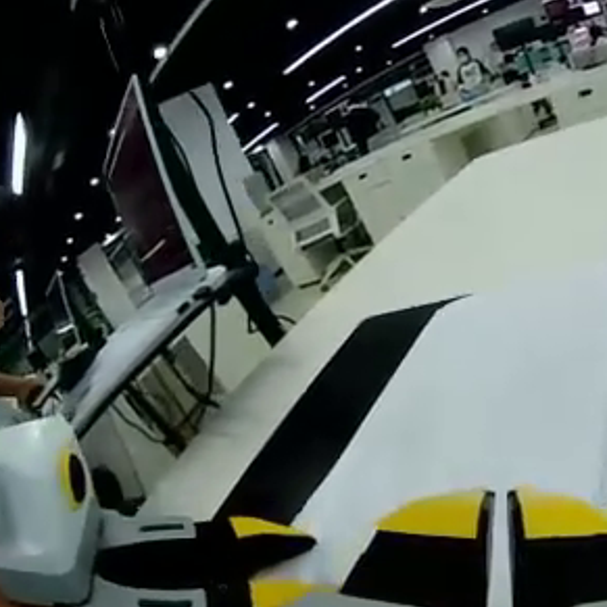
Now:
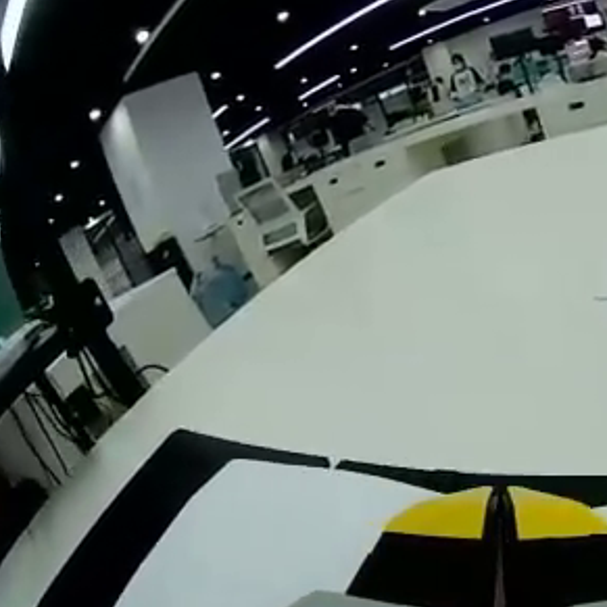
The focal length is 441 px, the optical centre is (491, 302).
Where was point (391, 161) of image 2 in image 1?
[417, 154]
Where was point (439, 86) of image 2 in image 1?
[445, 80]
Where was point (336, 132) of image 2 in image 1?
[353, 130]
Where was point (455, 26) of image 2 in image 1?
[455, 19]
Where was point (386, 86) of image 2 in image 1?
[391, 83]
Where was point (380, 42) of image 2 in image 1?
[384, 41]
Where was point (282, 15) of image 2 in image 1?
[291, 23]
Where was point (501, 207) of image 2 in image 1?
[556, 175]
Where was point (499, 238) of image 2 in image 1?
[563, 191]
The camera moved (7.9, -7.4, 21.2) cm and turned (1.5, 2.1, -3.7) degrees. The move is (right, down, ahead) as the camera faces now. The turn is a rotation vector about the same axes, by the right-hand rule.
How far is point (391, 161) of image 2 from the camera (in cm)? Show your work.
Same point in image 1: (417, 154)
Lens distortion: too large to triangulate
Depth: about 231.4 cm
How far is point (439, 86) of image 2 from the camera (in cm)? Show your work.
Same point in image 1: (445, 80)
Lens distortion: too large to triangulate
Depth: about 524.1 cm
